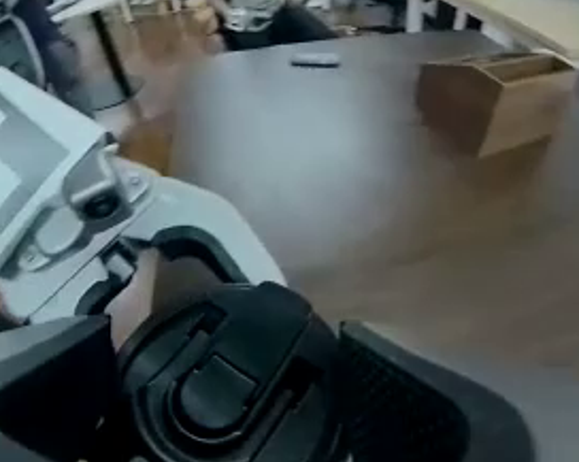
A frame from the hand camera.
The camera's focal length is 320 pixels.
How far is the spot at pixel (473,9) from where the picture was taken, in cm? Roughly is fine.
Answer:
96 centimetres, roughly.
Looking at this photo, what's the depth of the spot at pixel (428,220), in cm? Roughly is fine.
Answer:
Depth: 38 centimetres.
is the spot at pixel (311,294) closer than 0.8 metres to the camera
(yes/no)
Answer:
Yes
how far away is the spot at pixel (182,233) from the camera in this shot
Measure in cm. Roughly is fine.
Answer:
Estimated at 16 centimetres.
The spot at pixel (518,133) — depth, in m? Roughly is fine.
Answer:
The spot at pixel (518,133) sits about 0.43 metres away.
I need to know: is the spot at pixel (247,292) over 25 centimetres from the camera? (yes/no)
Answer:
No
